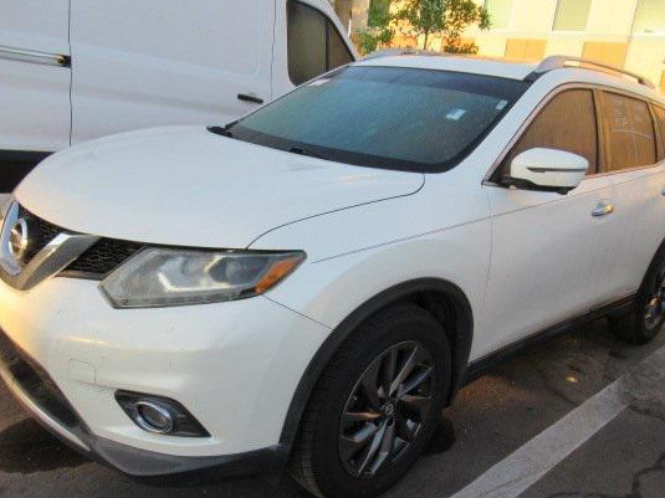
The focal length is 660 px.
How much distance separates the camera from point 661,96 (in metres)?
4.25

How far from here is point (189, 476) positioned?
6.40 feet

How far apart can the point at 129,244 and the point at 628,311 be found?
327 cm

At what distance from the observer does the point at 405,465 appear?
2.60 metres

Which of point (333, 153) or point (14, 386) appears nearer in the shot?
point (14, 386)

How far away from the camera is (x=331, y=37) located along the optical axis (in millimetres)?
5841

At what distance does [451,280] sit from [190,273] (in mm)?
1004

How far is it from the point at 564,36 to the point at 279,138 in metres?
26.3

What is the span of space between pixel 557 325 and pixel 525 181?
3.33ft

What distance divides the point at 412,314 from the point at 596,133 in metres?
1.75

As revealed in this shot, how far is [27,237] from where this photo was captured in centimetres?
226

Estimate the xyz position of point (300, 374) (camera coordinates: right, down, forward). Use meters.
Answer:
(-0.10, 0.38, 1.99)

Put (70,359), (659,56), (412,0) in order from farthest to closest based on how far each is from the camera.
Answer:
(659,56), (412,0), (70,359)

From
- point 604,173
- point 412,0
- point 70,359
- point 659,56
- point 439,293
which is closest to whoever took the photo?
point 70,359

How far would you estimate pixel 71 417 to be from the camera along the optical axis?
206cm

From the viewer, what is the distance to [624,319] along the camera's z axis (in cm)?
426

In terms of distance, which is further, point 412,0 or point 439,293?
point 412,0

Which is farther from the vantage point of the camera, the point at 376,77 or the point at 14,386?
the point at 376,77

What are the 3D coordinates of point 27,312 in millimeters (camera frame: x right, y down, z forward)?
(-942, 197, 2053)

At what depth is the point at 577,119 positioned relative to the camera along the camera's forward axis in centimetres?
328

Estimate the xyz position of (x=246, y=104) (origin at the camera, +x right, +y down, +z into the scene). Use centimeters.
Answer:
(-66, -111, 512)

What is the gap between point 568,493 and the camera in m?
2.72

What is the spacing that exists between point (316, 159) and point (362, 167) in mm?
214
